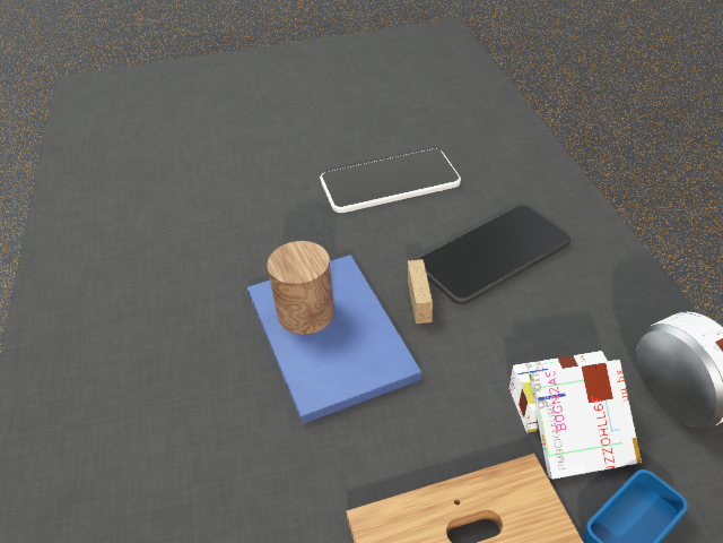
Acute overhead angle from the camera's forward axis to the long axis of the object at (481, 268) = 58 degrees
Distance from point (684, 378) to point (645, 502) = 9.6 centimeters
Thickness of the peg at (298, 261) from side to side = 5.3 centimeters
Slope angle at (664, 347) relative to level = 90 degrees
